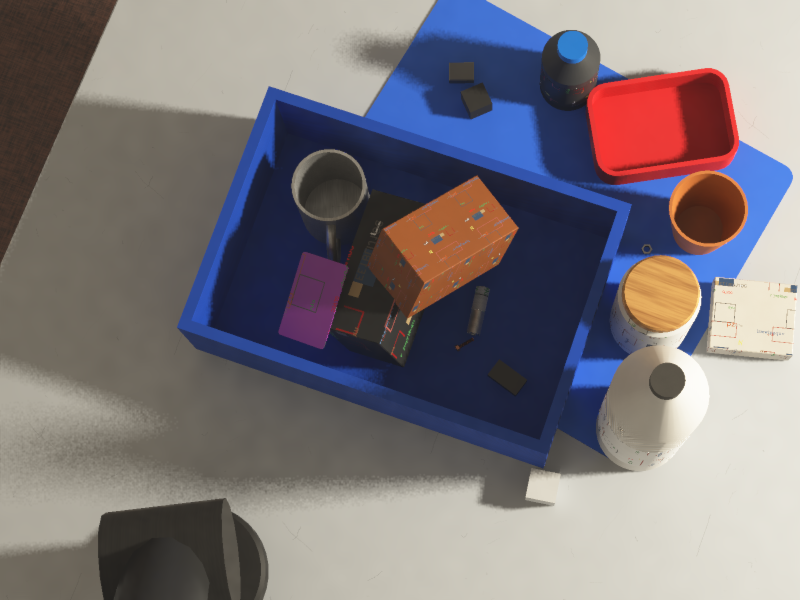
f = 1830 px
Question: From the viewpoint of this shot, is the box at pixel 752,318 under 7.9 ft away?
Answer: Yes.

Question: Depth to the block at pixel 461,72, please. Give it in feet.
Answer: 6.4 ft.

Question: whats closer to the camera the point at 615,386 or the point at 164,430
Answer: The point at 615,386.

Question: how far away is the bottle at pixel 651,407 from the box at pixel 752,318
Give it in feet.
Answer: 1.0 ft.

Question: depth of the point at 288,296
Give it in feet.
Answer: 6.3 ft.

